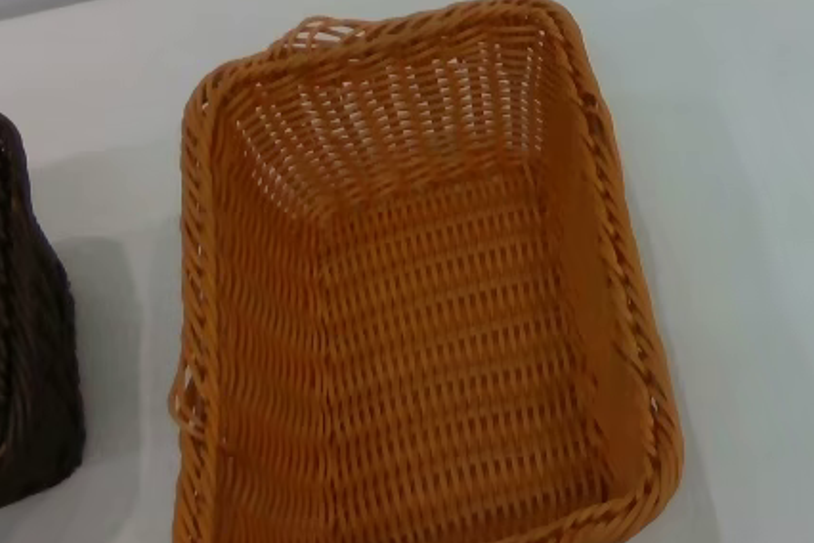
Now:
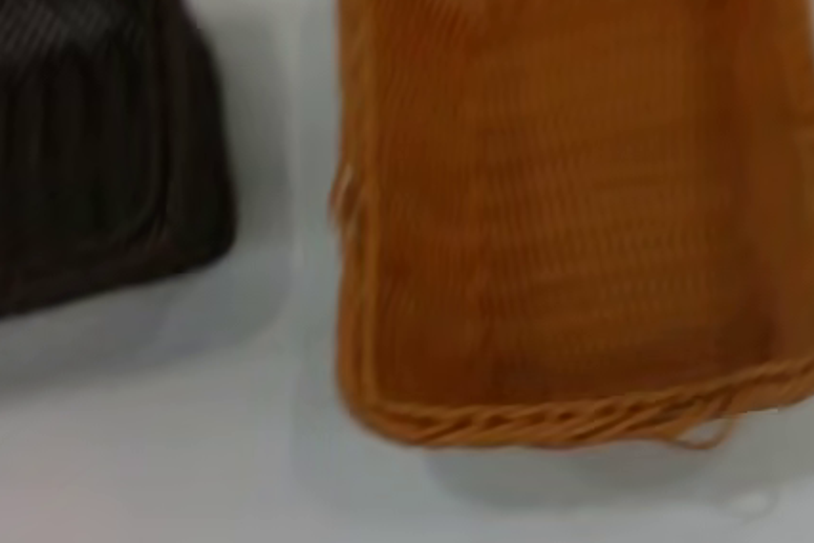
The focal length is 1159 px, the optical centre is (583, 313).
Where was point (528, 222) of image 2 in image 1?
[373, 409]
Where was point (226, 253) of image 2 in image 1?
[73, 473]
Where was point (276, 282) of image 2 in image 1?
[122, 491]
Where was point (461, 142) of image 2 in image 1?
[306, 340]
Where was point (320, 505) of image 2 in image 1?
out of view
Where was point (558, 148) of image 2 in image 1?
[401, 338]
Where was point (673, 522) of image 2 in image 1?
out of view
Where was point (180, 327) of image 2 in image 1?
out of view
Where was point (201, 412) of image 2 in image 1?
out of view
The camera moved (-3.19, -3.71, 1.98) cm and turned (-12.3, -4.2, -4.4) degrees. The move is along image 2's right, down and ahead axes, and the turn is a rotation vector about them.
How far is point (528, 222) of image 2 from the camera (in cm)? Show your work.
Same point in image 1: (373, 409)
Lens distortion: small
With the camera's turn undone = (373, 409) rotated by (12.3, 4.2, 4.4) degrees = (462, 146)
Parallax in y = 146 - 222 = -76 px
Pixels from centre = 146 - 313 = -167 px
Depth = (focal length * move down - pixels from centre * move ahead) / parallax = (1159 * (-3.71) - (-167) * 1.98) / (-76) = (-4299.89 - (-330.66)) / (-76) = -3969.23 / (-76) = 52.2 cm
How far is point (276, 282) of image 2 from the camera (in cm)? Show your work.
Same point in image 1: (122, 491)
Lens distortion: small
With the camera's turn undone = (122, 491) rotated by (12.3, 4.2, 4.4) degrees = (218, 208)
Parallax in y = 208 - 282 = -74 px
Pixels from centre = 208 - 313 = -105 px
Depth = (focal length * move down - pixels from centre * move ahead) / parallax = (1159 * (-3.71) - (-105) * 1.98) / (-74) = (-4299.89 - (-207.9)) / (-74) = -4091.99 / (-74) = 55.3 cm
